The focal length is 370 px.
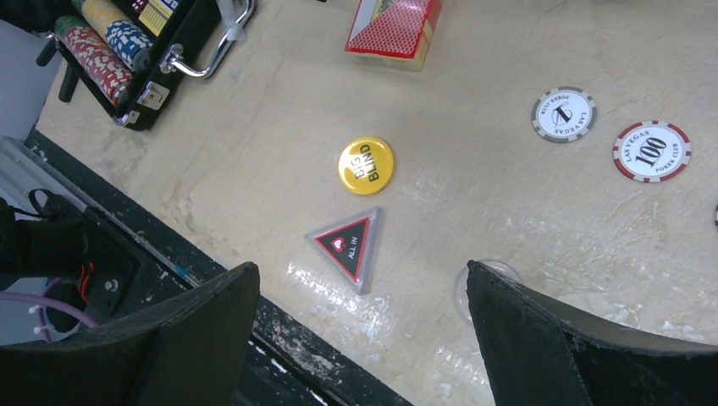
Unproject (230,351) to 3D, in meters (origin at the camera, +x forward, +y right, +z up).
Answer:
(0.114, -0.042, -0.045)

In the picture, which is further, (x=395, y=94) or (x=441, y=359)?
(x=395, y=94)

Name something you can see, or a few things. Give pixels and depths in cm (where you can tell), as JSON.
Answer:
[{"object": "yellow disc", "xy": [366, 165], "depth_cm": 30.6}, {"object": "triangular token", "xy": [347, 245], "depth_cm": 29.9}, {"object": "clear disc", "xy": [461, 296]}]

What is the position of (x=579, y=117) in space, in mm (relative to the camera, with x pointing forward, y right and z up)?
(248, 145, 62)

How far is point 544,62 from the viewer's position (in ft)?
0.866

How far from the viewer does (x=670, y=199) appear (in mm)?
224

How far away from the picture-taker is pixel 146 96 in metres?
0.391

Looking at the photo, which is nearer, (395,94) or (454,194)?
(454,194)

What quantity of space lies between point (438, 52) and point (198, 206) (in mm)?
280

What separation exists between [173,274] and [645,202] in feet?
1.365

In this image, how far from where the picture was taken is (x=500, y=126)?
0.889ft

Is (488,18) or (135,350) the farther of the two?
(488,18)

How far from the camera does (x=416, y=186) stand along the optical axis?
292mm

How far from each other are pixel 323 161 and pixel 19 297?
36.0 centimetres

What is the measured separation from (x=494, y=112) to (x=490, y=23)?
0.073m

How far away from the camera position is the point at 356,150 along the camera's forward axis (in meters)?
0.312

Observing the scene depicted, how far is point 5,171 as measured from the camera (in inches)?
21.54

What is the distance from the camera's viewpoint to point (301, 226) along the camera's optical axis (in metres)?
0.330
